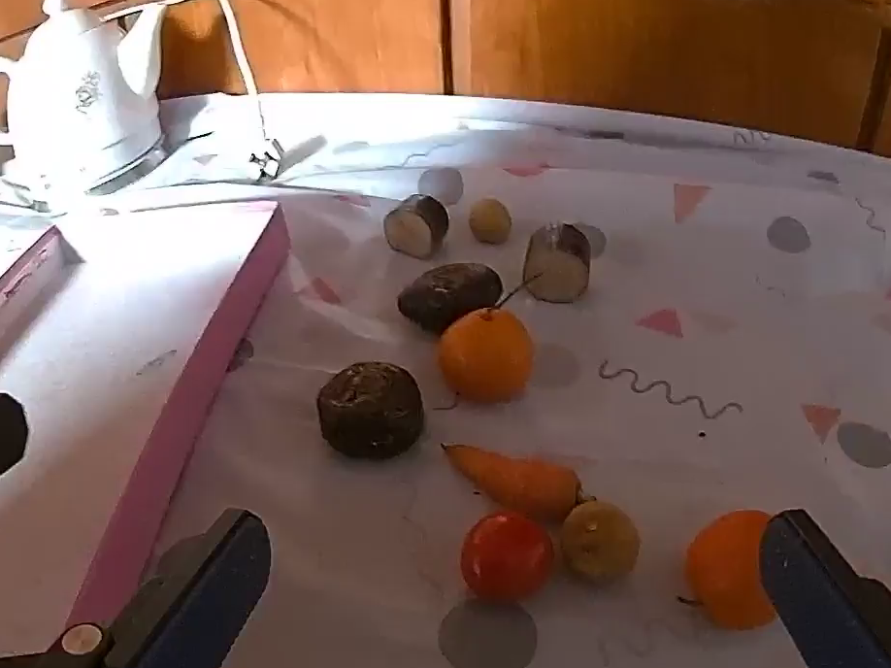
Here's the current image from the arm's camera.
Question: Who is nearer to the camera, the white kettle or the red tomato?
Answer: The red tomato.

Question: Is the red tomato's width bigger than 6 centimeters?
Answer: No.

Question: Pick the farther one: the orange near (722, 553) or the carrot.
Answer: The carrot.

